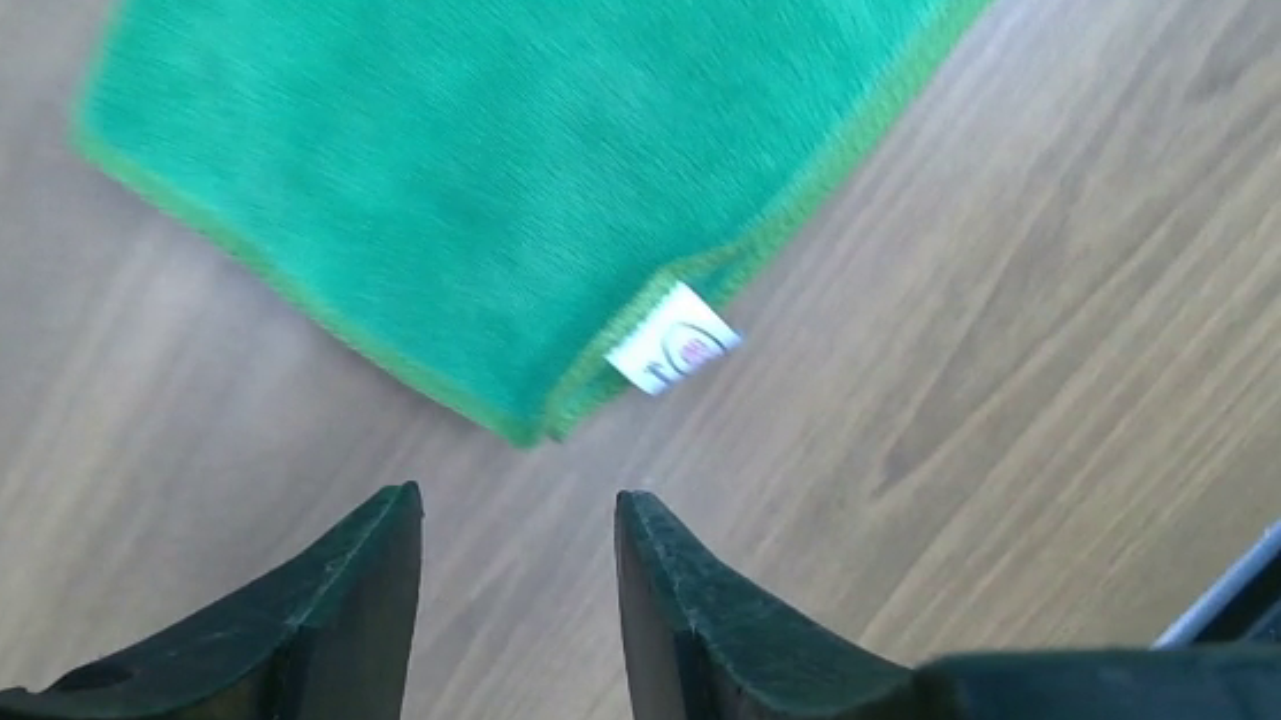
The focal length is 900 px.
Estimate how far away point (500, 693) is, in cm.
25.9
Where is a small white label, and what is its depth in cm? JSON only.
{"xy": [679, 334], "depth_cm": 20.4}
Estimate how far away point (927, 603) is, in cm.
25.8
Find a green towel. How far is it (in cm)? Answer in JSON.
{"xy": [486, 93], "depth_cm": 20.2}
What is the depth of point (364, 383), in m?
0.228
